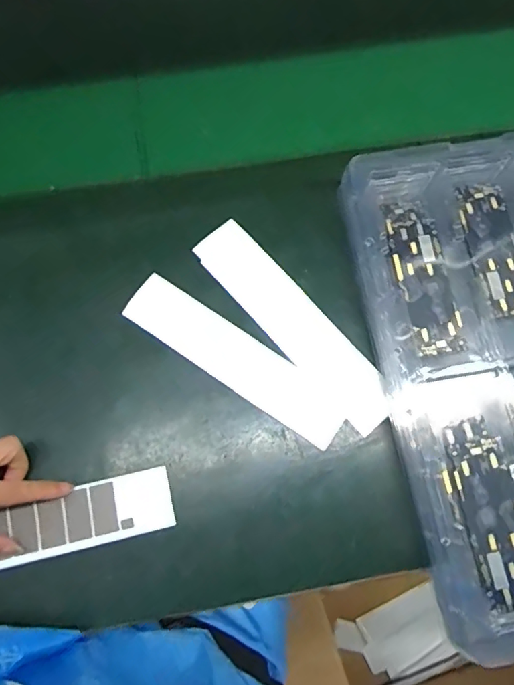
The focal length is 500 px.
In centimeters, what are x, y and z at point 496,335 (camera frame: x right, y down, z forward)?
(20.3, -0.6, 42.3)

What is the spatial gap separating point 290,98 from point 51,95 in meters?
0.25

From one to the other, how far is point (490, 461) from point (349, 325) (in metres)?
0.16

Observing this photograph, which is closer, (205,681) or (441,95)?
(205,681)

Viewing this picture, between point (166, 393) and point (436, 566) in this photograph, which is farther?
point (166, 393)

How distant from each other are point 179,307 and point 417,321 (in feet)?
0.69

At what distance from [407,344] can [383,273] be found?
6.5 centimetres

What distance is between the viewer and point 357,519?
1.347ft

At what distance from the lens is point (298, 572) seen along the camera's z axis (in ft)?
1.32

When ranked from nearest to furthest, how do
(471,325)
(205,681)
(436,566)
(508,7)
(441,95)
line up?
1. (205,681)
2. (436,566)
3. (471,325)
4. (441,95)
5. (508,7)

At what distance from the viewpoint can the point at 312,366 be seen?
0.44m

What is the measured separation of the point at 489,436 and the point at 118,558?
312 mm

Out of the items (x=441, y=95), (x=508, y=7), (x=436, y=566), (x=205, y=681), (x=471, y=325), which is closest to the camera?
(x=205, y=681)

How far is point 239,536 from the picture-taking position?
0.41m

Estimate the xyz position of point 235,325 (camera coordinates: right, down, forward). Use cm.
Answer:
(-1.9, -1.6, 45.8)

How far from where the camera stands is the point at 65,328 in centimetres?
45.0

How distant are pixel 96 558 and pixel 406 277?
1.137 ft

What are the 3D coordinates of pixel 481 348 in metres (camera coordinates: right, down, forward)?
(0.188, 0.005, 0.419)

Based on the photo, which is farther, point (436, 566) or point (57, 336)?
point (57, 336)

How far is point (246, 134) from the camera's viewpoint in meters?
0.51

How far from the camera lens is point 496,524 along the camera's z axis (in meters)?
0.38

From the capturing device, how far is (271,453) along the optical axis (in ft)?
1.39

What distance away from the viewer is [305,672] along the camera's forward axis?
879mm
